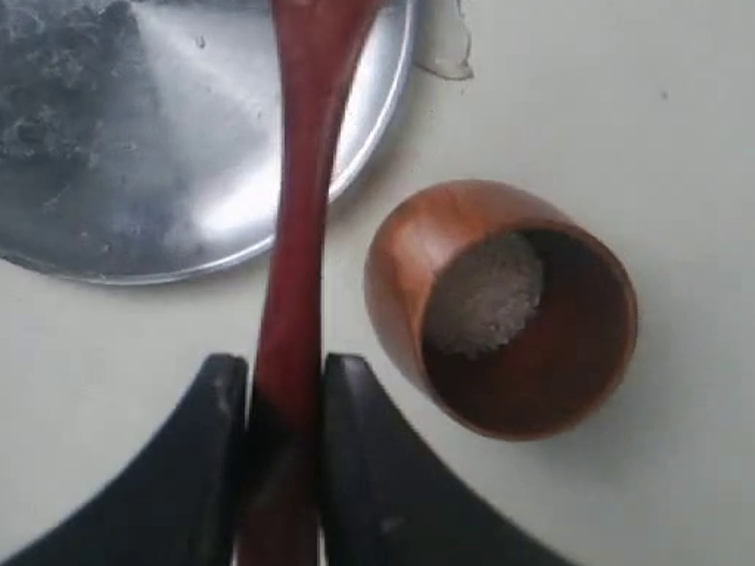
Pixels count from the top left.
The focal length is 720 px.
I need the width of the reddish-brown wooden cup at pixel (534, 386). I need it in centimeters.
About 8.5 cm.
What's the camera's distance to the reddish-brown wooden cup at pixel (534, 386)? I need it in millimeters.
Roughly 241 mm.
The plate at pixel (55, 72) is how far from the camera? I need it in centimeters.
I'd estimate 26.4 cm.
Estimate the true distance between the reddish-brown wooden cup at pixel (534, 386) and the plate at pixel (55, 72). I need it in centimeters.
About 19.9 cm, straight-line.
